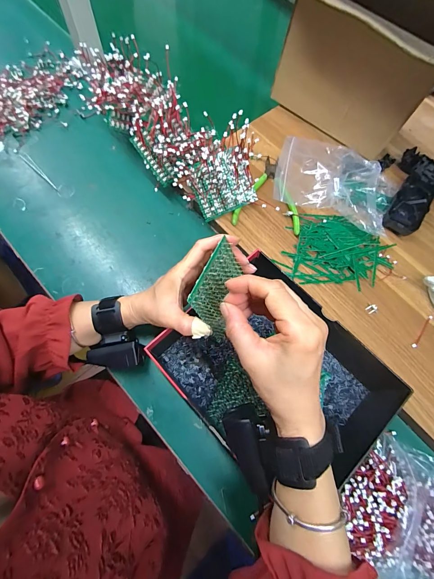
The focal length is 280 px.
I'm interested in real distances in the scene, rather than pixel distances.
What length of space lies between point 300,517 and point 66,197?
1.712 ft

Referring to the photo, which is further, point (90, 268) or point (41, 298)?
point (90, 268)

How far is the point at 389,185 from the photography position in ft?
1.578

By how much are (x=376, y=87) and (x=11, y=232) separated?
596 mm

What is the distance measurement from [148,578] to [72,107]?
0.693 meters

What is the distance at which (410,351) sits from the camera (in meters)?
0.388

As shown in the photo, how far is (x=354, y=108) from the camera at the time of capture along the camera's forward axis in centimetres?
46.2

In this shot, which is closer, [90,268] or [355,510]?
[355,510]

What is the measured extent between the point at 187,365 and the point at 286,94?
1.651 feet

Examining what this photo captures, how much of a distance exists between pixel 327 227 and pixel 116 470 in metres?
0.423

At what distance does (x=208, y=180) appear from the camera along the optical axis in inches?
16.22

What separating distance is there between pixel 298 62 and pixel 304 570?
0.636 metres

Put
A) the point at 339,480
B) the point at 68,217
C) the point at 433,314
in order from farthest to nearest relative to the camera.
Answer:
the point at 68,217 > the point at 433,314 > the point at 339,480

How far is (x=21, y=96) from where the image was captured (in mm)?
523

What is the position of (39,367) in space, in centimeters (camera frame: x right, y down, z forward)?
(-22.5, 9.9, 36.0)

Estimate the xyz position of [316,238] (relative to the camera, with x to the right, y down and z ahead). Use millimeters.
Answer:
(152, -77, 433)

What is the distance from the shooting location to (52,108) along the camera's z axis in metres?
0.530

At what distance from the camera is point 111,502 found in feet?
0.830

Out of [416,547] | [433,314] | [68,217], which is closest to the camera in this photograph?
[416,547]

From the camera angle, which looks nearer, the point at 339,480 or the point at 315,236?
the point at 339,480

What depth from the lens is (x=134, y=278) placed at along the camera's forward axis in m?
0.434

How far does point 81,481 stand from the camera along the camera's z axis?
10.19 inches

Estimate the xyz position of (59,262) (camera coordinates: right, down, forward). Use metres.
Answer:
(-0.240, -0.041, 0.432)
